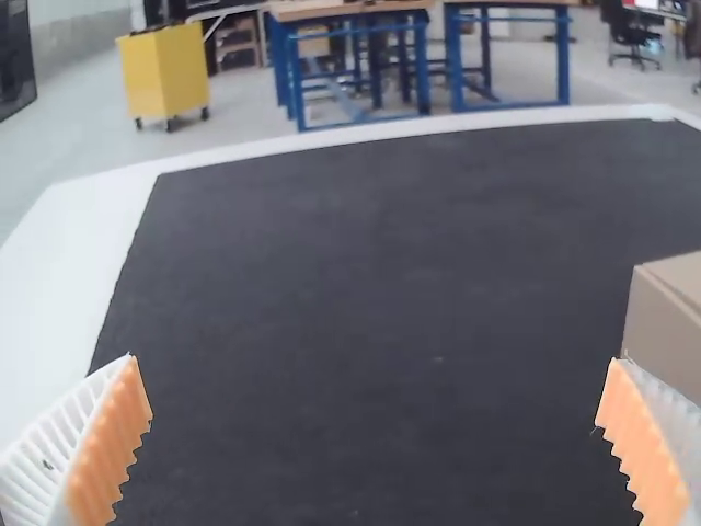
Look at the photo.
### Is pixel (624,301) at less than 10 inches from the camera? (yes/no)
no

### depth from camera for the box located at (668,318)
13.3 inches

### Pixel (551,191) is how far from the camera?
28.9 inches

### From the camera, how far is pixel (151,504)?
12.9 inches

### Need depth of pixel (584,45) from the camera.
244.8 inches

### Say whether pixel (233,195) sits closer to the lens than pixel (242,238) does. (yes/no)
no

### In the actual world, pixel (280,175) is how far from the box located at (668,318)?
24.8 inches

